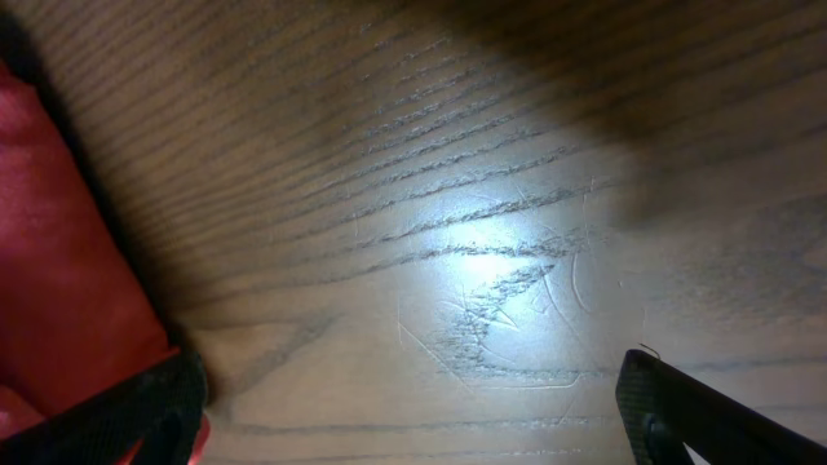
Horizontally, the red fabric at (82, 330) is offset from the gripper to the left.
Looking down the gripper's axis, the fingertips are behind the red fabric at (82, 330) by two inches.
